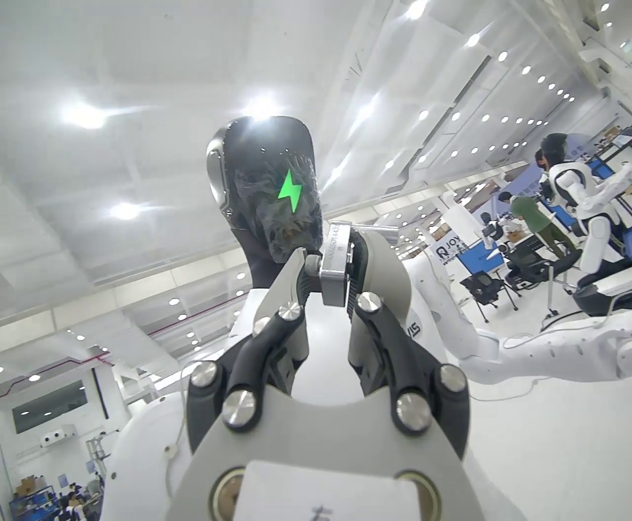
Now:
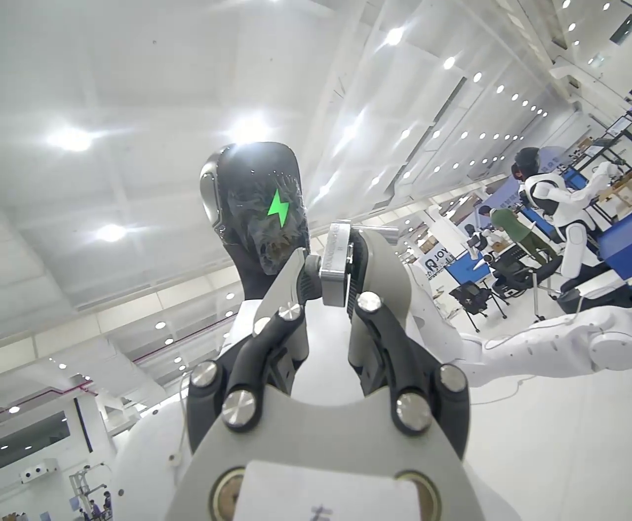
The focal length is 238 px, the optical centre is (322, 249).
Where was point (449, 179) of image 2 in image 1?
[467, 165]
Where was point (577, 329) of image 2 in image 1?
[607, 334]
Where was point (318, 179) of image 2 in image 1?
[331, 161]
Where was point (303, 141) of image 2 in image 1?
[317, 121]
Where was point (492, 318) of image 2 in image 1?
[502, 309]
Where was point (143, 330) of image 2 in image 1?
[158, 306]
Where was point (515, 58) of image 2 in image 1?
[544, 37]
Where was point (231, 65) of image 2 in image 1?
[242, 38]
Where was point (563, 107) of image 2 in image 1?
[591, 92]
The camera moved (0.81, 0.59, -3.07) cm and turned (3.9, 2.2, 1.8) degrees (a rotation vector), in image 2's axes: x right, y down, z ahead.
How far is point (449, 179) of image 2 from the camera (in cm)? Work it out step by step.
Same point in image 1: (467, 165)
Lens distortion: small
With the camera's turn undone = (467, 165) rotated by (-3.9, -2.2, -1.8) degrees = (449, 180)
Disparity in y = 180 - 179 = 1 px, too small to triangulate
Depth by eye: about 666.4 cm
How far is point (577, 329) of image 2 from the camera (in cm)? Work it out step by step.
Same point in image 1: (607, 334)
Lens distortion: too large to triangulate
Depth by eye: about 39.3 cm
